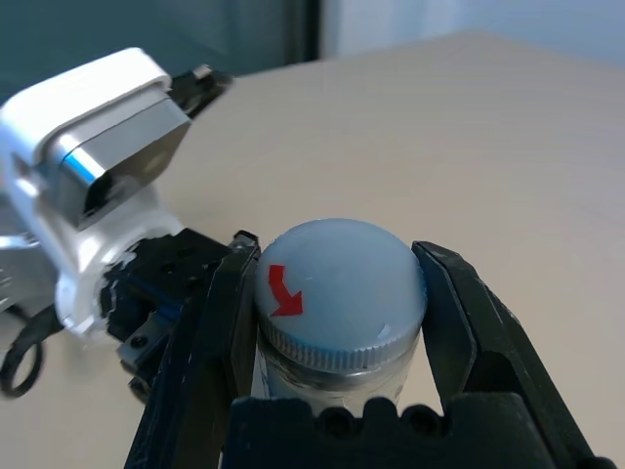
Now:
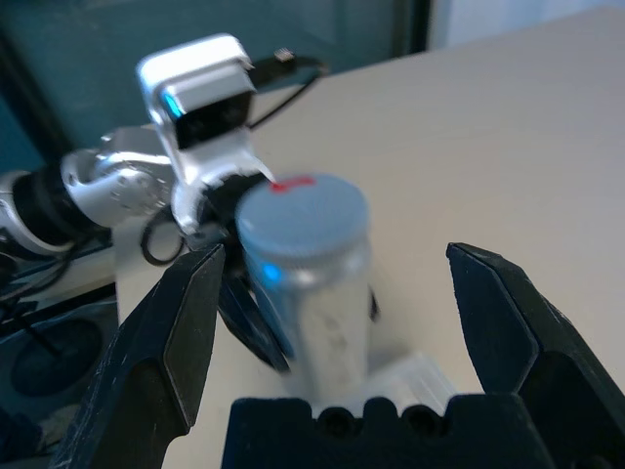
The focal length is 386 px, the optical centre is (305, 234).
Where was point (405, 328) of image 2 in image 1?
hidden
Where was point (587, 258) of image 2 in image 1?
[503, 259]
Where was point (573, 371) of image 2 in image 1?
on the gripper
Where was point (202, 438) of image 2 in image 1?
out of view
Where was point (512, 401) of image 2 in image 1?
on the gripper
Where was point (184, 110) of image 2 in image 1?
moved
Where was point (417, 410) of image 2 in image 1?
on the gripper
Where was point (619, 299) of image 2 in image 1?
[540, 300]
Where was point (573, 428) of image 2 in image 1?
on the gripper
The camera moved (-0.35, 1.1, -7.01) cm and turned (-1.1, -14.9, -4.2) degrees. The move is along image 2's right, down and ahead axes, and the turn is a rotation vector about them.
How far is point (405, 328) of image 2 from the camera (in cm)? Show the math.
In image 1: hidden, so can't triangulate
Estimated depth ≈ 33.8 cm
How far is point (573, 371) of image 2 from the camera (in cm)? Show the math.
In image 1: it moves with the camera, so can't triangulate
Estimated depth ≈ 7.0 cm
